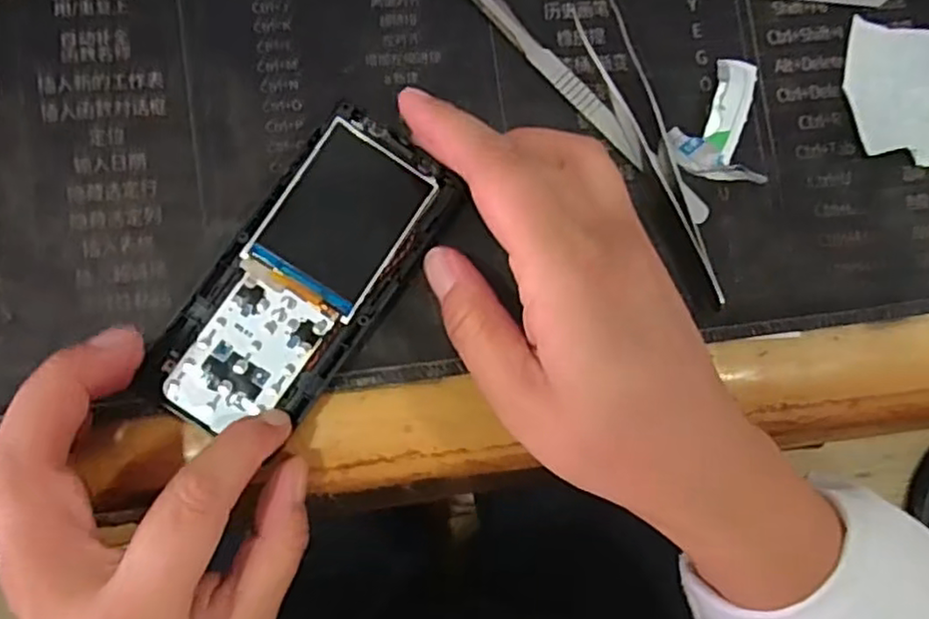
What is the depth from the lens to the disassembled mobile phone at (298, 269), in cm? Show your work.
Edge pixels: (409, 142), (192, 425)
Real size across the view: about 12.8 cm
Size in pixels = sqrt((409 - 192)^2 + (425 - 142)^2) = 357 px
Focal length: about 670 px
Depth = focal length * real size / size in pixels = 670 * 12.8 / 357 = 24.0 cm
